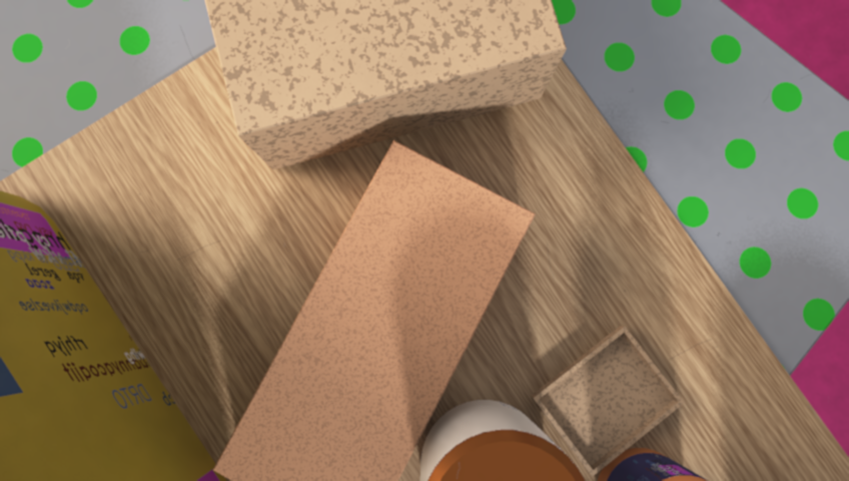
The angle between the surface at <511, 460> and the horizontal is 0 deg.
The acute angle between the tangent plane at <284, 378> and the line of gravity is 90 deg.
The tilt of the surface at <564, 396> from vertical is 90 deg.
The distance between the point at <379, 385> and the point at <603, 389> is 13.7 cm.
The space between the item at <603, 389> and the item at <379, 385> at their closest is 5.0 cm.
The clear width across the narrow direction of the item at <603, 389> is 5.0 cm.
